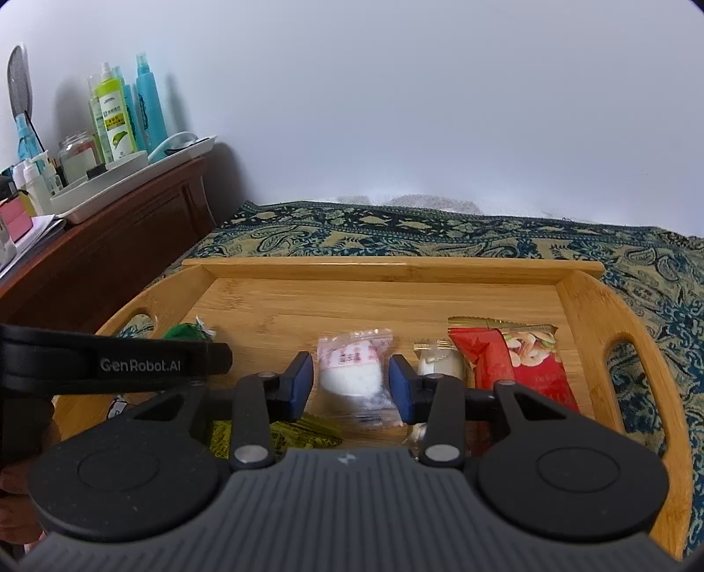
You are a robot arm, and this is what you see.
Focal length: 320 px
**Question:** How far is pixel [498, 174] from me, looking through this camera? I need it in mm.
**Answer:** around 398 mm

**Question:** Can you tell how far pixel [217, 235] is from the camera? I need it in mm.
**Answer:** around 439 mm

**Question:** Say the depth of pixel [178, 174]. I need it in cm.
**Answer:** around 40.0 cm

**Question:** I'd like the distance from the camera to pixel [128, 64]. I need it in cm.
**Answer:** around 44.7 cm

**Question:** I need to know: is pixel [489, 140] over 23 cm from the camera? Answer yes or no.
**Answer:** yes

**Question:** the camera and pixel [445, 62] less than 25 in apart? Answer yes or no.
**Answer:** yes

